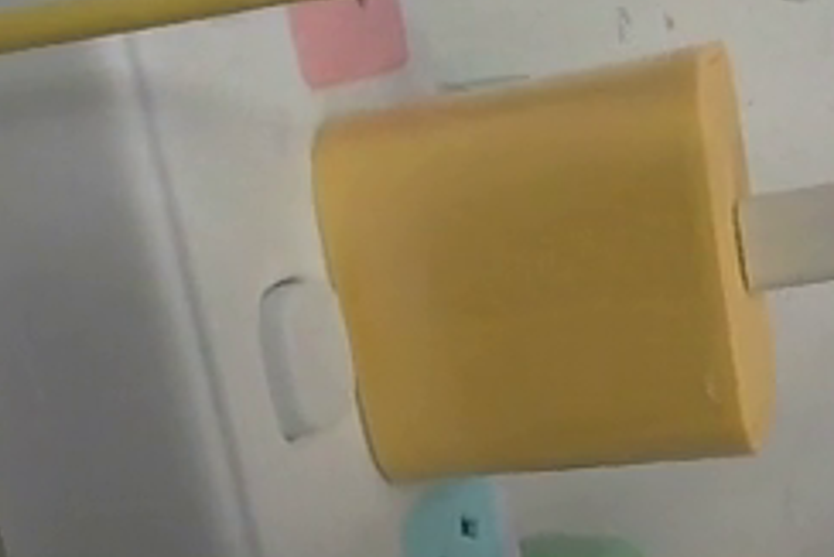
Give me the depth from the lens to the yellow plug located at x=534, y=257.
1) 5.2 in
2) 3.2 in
1
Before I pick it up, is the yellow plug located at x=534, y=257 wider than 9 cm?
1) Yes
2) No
2
